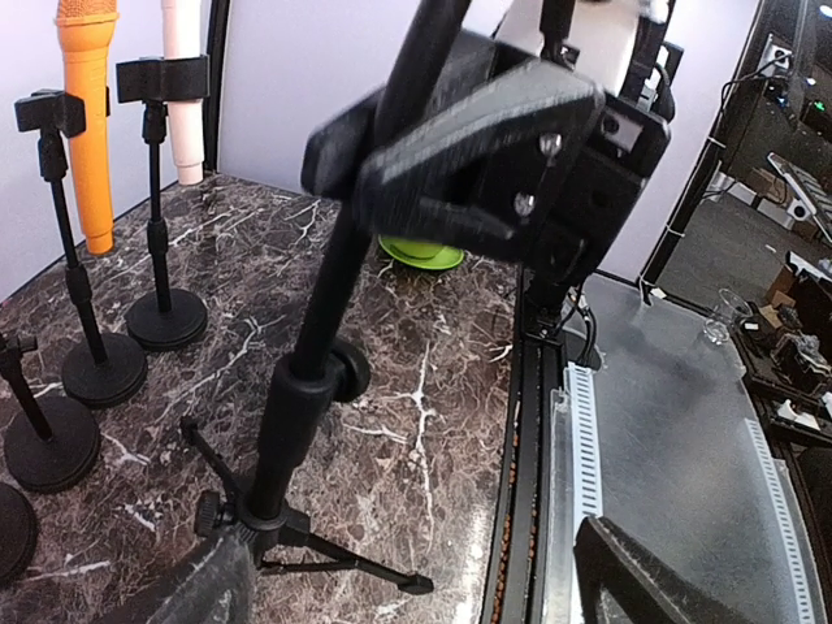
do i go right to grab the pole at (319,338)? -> Nope
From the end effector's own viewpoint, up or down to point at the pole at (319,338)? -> Up
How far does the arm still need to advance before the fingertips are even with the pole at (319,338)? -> About 4.5 cm
